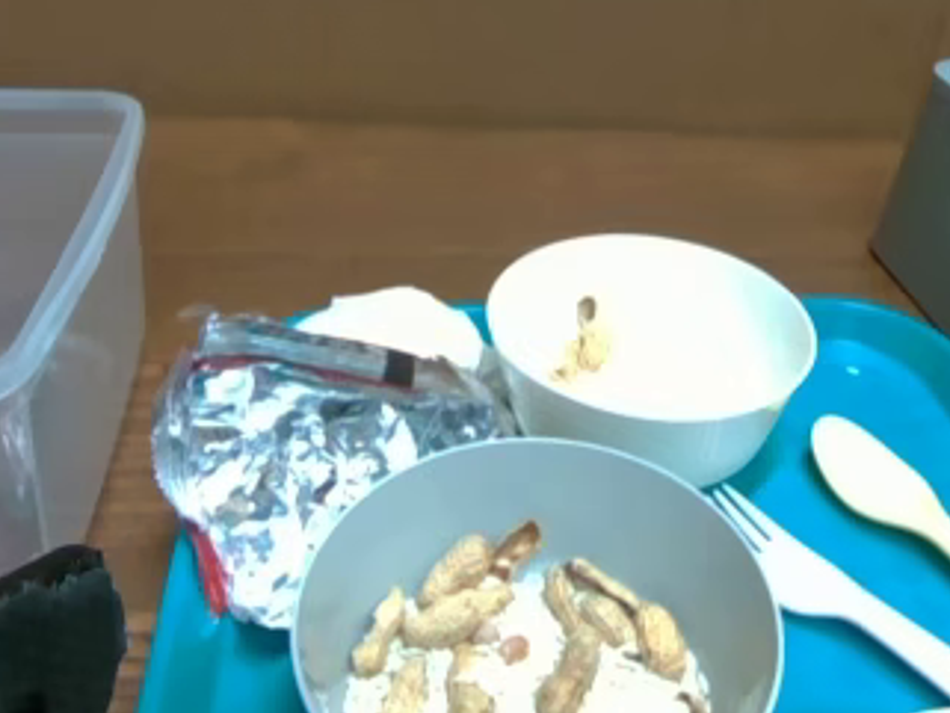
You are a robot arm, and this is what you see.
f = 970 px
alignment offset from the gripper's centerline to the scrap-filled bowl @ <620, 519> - right: 1.2 cm, down: 12.2 cm
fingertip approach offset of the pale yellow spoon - 20.1 cm
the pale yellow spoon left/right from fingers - right: 10.3 cm
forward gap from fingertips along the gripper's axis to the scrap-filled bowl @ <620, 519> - 15.2 cm
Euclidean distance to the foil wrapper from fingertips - 21.2 cm
